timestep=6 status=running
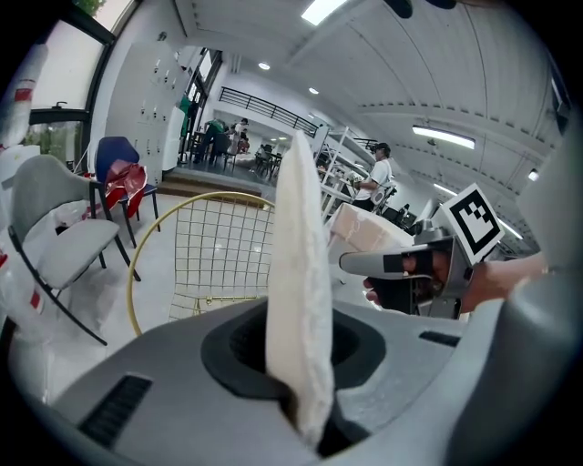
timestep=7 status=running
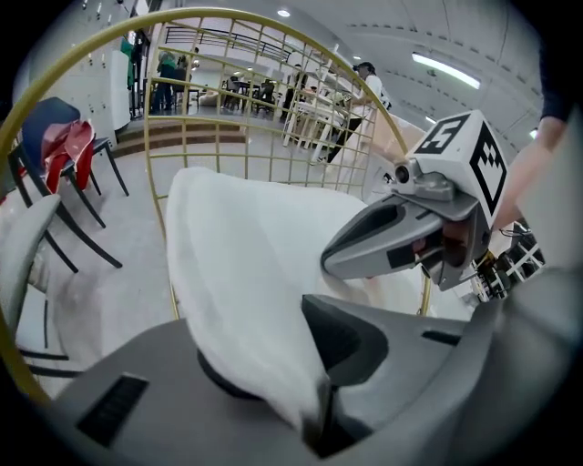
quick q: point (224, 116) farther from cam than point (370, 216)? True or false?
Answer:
True
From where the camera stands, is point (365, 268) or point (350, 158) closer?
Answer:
point (365, 268)
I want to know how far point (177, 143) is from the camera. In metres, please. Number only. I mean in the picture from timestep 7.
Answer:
1.23
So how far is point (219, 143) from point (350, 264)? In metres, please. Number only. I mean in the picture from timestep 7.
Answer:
2.10
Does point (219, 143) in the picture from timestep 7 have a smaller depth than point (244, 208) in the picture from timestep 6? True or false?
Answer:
True
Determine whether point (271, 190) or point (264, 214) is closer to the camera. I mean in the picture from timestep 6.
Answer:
point (264, 214)
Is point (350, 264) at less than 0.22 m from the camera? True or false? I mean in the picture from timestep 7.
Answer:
True
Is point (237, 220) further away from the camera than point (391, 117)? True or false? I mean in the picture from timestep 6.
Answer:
False
